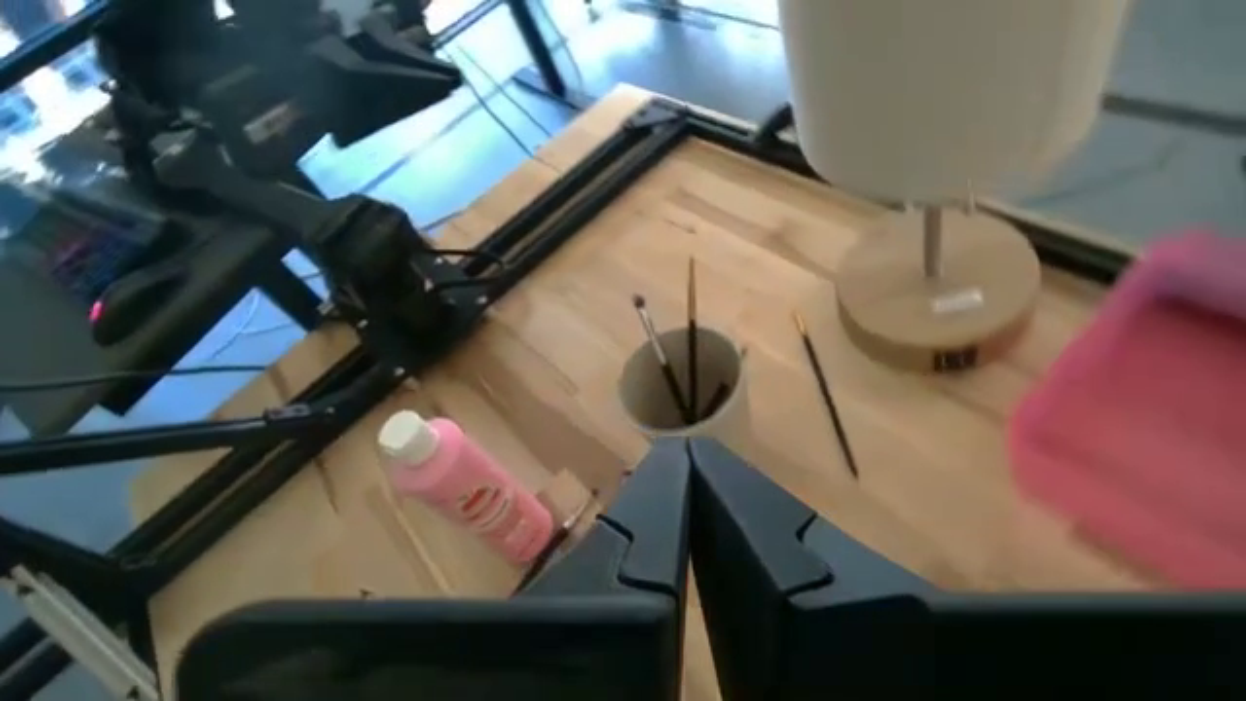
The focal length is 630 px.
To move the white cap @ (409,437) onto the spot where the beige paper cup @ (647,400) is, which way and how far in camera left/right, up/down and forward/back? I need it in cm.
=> 13.8 cm to the right, then 1.7 cm up, then 5.7 cm forward
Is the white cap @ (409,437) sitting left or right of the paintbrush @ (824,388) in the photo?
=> left
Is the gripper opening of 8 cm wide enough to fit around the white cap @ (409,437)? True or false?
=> true
